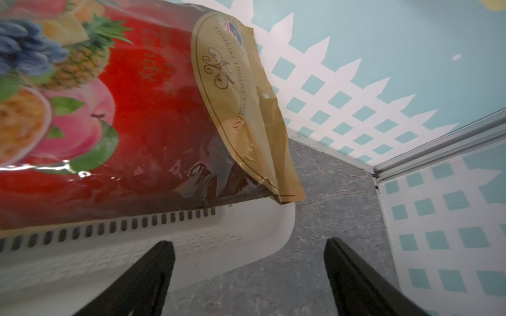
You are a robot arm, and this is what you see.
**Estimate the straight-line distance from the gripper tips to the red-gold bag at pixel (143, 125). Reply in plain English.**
Measured from the fingertips, the red-gold bag at pixel (143, 125) is 0.099 metres away.

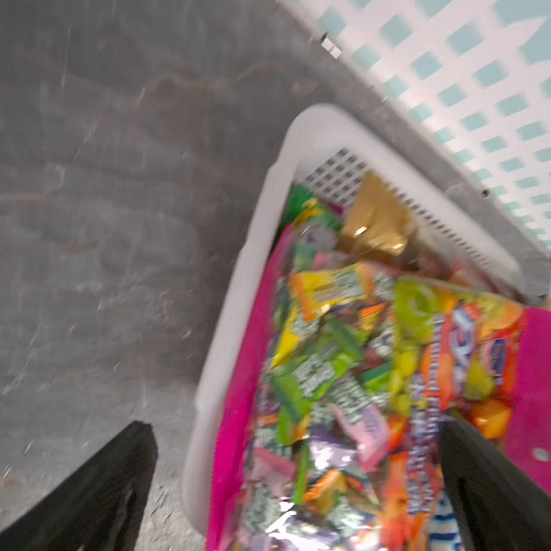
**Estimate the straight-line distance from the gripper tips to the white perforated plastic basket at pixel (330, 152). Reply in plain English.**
Measured from the fingertips, the white perforated plastic basket at pixel (330, 152) is 0.192 metres away.

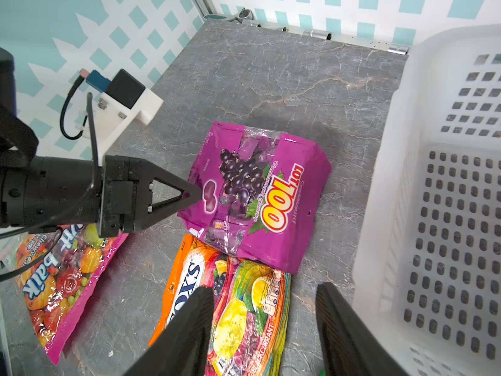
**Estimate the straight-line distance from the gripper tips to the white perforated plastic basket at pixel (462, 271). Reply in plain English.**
Measured from the fingertips, the white perforated plastic basket at pixel (462, 271) is 0.216 metres away.

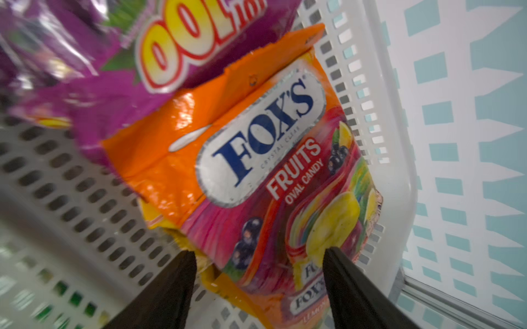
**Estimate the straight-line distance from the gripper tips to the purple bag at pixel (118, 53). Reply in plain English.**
Measured from the fingertips, the purple bag at pixel (118, 53) is 0.113 metres away.

